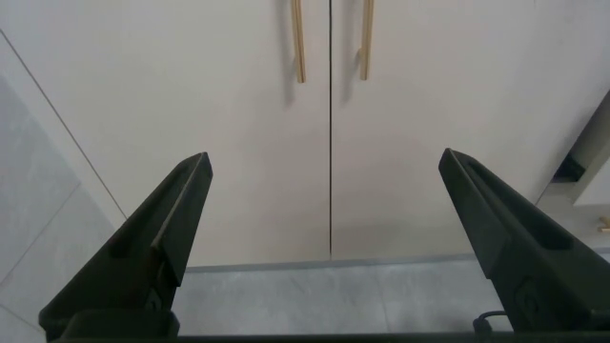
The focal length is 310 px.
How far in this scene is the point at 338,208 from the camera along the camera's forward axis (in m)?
0.661

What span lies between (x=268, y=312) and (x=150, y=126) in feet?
1.591

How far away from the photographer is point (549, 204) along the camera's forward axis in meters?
0.625

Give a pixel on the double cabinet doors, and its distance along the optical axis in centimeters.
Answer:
(330, 124), 51.8 centimeters

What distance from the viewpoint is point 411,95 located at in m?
0.488

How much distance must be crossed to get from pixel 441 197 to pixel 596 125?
0.282 meters

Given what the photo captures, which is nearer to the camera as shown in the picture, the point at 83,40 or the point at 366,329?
the point at 83,40

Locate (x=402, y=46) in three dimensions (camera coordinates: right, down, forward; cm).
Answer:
(13.7, -18.1, 43.7)

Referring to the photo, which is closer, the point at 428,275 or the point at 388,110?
the point at 388,110

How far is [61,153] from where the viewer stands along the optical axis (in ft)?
1.672

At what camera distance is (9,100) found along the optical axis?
442mm

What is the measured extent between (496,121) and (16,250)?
745mm

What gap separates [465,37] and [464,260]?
0.552 meters

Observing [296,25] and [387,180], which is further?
[387,180]

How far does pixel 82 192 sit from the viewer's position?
541 millimetres

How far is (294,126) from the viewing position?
0.517 meters

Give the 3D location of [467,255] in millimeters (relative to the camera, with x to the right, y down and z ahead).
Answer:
(409, 205, 781)

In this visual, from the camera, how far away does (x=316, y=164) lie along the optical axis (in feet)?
1.887
